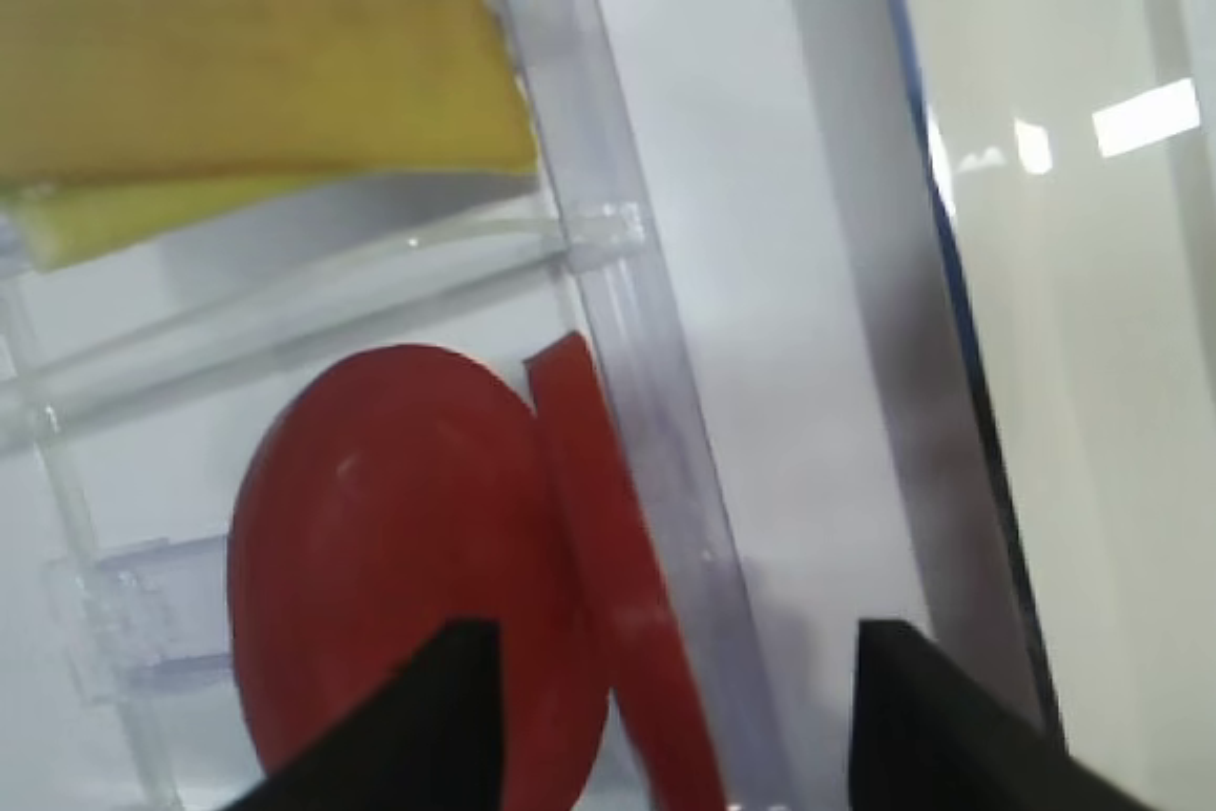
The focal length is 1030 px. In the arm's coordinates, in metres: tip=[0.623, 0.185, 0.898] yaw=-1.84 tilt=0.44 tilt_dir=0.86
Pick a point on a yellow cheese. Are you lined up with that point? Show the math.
Yellow cheese: pixel (118, 89)
Spot straight below the gripper: (831, 543)
Offset right in the image ≈ -0.076 m
Offset up in the image ≈ 0.071 m
Image right, in the arm's axes = (cos(yaw), sin(yaw)) = (cos(-1.84), sin(-1.84)) = (-0.266, -0.964)
Image up, in the arm's axes = (-sin(yaw), cos(yaw)) = (0.964, -0.266)
Move = offset right · image right + offset up · image up = -0.076 · (-0.266, -0.964) + 0.071 · (0.964, -0.266) = (0.089, 0.054) m
New position = tip + move = (0.623, 0.185) + (0.089, 0.054) = (0.712, 0.239) m
Distance to move = √(0.089² + 0.054²) = 0.104 m
Lined up (within 0.02 m)? 0.104 ≥ 0.02, so no
